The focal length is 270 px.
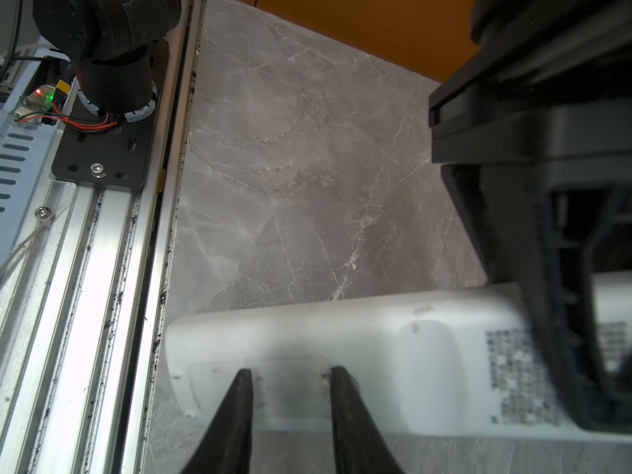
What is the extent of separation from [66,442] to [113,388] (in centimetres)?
3.5

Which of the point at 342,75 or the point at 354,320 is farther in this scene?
the point at 342,75

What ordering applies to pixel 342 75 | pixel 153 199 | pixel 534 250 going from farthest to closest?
pixel 342 75 → pixel 153 199 → pixel 534 250

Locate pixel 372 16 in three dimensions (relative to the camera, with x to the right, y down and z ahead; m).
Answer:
(0.107, -0.396, 0.508)

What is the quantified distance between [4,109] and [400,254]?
43.3cm

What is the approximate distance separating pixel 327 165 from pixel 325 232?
0.311ft

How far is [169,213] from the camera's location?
0.249 m

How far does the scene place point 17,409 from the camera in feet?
0.536

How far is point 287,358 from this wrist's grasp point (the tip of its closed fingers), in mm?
7

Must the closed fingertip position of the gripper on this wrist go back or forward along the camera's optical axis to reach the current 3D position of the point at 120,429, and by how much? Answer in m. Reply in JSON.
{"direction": "forward", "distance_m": 0.090}

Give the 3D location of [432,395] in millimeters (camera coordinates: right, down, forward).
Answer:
(39, 50, 94)

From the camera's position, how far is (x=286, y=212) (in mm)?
305

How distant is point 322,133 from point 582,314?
1.142ft

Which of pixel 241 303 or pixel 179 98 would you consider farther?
pixel 179 98

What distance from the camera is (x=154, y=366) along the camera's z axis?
20.5 centimetres

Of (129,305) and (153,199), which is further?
(153,199)

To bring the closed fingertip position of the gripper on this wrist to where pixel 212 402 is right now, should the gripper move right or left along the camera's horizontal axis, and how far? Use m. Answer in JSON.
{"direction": "left", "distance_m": 0.034}

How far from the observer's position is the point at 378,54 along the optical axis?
565 millimetres

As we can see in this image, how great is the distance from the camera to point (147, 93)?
248 mm

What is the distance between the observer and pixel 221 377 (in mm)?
104

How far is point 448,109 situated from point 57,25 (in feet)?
0.829

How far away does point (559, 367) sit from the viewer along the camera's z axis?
3.14 inches

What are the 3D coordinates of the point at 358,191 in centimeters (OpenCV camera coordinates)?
(5.6, -5.8, 36.6)

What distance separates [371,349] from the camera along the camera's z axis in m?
0.094

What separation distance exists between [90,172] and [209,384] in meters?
0.227

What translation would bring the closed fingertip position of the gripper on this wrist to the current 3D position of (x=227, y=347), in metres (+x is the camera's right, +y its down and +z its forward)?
(-0.026, -0.007, 0.007)

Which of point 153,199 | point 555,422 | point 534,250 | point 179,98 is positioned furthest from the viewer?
point 179,98
